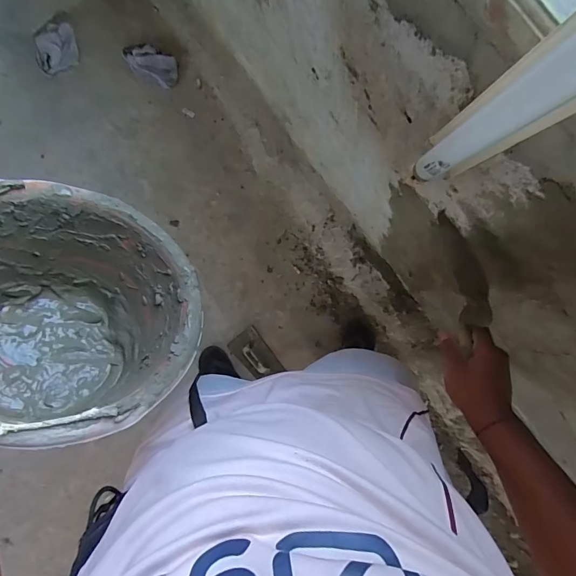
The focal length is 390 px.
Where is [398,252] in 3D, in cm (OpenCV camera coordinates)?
(28.5, -9.1, 99.8)

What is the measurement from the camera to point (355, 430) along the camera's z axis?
353 mm

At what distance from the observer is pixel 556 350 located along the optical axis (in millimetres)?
550

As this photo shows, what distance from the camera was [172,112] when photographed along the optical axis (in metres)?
1.309

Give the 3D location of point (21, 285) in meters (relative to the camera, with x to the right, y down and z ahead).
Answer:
(-0.360, -0.004, 0.523)

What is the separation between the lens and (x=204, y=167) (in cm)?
133.9

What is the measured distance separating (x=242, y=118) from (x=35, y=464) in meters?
1.452

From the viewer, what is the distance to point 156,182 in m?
1.359

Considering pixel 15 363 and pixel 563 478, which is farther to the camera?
pixel 15 363

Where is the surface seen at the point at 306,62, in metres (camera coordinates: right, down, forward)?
(0.033, -0.398, 0.685)

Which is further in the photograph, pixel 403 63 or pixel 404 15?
pixel 403 63

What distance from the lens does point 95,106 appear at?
4.305 feet

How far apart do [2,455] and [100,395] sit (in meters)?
1.181

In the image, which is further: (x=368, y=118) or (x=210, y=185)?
(x=210, y=185)

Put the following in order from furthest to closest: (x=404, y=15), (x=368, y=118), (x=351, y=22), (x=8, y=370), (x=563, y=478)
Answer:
(x=368, y=118) → (x=8, y=370) → (x=351, y=22) → (x=563, y=478) → (x=404, y=15)

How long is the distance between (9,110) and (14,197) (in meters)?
1.203

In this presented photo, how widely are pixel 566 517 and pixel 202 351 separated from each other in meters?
1.115

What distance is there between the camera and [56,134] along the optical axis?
1.333m

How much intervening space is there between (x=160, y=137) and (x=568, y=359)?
4.279ft

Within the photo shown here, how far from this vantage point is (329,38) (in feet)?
1.760

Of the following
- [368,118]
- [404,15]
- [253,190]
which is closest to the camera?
[404,15]

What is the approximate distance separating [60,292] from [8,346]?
0.096 metres

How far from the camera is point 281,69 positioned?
867 mm
